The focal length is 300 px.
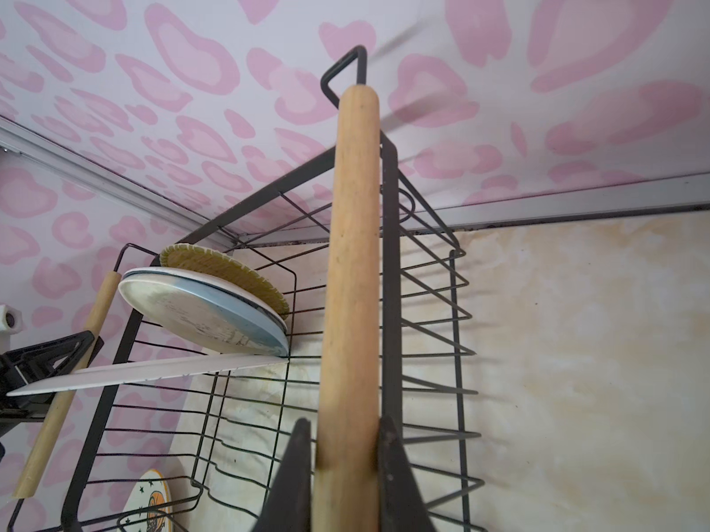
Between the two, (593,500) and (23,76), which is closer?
(593,500)

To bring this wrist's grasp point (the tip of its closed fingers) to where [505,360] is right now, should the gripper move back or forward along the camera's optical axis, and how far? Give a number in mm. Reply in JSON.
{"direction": "forward", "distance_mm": 150}

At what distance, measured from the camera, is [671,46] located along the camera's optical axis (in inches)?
6.30

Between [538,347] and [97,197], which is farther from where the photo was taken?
[97,197]

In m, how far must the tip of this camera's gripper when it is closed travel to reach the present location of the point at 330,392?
0.019

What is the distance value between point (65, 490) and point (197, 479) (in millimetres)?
260

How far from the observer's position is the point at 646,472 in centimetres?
18.1

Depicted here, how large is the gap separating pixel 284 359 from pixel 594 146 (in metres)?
0.366

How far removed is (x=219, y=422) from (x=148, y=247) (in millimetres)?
345

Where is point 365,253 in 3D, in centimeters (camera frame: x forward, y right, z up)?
(10.1, 0.3, 0.4)

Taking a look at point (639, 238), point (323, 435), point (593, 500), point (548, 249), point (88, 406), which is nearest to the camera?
point (323, 435)

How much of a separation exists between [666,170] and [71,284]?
75.8cm

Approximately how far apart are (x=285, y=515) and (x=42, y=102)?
1.730ft

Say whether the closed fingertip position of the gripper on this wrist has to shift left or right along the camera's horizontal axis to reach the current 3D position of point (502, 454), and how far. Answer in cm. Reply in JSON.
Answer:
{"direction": "right", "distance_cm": 11.4}

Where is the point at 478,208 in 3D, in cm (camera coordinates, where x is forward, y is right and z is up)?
(31.2, 12.5, 5.5)

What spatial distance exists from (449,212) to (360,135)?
0.761 ft

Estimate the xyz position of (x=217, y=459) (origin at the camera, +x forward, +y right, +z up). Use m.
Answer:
(0.430, -0.204, -0.268)

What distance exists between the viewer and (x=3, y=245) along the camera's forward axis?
424 millimetres

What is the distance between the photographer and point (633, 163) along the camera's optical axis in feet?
0.752

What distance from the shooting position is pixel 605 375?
0.671 ft

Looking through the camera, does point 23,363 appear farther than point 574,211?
Yes

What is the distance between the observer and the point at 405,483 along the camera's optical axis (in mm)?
66

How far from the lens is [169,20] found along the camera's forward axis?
211 millimetres

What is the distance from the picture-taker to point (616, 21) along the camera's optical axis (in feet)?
0.511

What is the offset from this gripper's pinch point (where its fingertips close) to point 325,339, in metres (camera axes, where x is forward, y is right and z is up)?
(0.000, -0.003, 0.029)

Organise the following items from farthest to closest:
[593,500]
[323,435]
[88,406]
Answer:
[88,406] > [593,500] > [323,435]

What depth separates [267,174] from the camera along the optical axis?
14.90 inches
